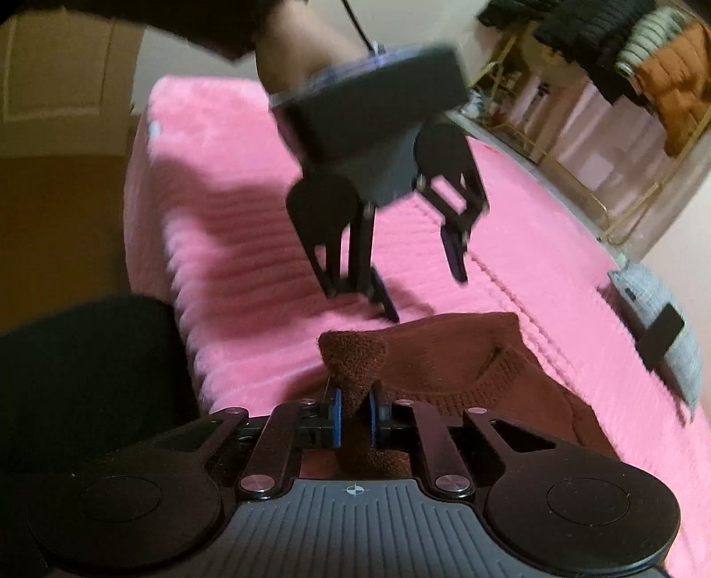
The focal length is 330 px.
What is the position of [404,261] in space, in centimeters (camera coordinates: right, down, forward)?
(4.3, -4.1, 30.1)

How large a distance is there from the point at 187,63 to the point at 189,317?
60.87 inches

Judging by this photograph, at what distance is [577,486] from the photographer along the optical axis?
4.8 centimetres

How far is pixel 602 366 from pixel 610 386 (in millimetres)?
32

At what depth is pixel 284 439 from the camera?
7.3cm

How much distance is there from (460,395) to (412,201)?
0.292m

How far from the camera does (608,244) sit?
49.43 inches

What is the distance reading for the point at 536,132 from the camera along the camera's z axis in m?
1.650

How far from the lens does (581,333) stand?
39.4 centimetres

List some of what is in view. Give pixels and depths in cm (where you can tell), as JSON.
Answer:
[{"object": "dark chair", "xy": [89, 378]}, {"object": "sweater", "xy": [467, 356], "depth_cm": 23.5}]

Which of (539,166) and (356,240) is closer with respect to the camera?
(356,240)

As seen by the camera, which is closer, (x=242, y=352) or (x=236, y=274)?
(x=242, y=352)

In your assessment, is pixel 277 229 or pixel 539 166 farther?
pixel 539 166

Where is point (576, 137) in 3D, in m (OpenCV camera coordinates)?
(1.351, -1.046, 1.527)

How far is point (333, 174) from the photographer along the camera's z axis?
0.540 ft

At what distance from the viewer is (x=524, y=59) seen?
1.340 meters

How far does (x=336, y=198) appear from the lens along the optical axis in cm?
17.4

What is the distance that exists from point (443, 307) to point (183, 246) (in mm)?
213
